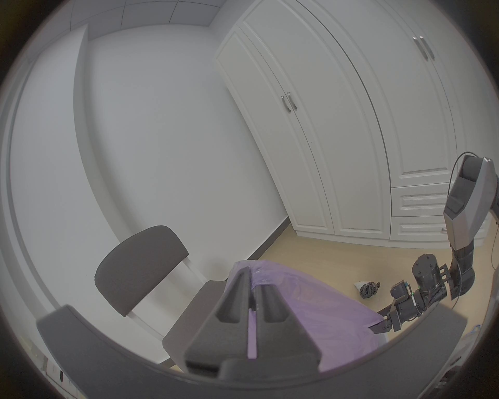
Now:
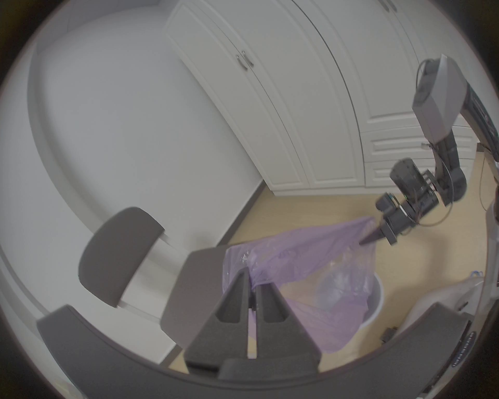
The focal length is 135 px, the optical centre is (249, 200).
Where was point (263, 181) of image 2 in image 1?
[287, 219]
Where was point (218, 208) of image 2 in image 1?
[240, 239]
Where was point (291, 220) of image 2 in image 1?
[311, 265]
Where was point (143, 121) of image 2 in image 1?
[186, 143]
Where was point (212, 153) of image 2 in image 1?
[244, 185]
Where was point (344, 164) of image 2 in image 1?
[372, 216]
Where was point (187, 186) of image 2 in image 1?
[215, 213]
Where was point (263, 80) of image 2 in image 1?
[305, 125]
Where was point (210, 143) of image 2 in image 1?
[244, 175]
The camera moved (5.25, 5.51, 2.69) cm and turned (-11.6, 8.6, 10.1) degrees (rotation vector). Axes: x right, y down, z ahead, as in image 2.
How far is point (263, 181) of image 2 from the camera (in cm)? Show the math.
Match in image 1: (287, 219)
Lens distortion: small
Corrected for the turn = (287, 219) rotated by (11.6, -8.6, -10.1) degrees = (266, 186)
Parallax in y = 186 - 181 = 5 px, too small to triangulate
Depth by eye ≈ 152.4 cm
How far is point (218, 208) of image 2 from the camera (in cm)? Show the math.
Match in image 1: (240, 239)
Lens distortion: small
Corrected for the turn = (240, 239) rotated by (11.6, -8.6, -10.1) degrees = (225, 214)
Parallax in x = 225 - 218 = 7 px, too small to triangulate
Depth by eye ≈ 112.6 cm
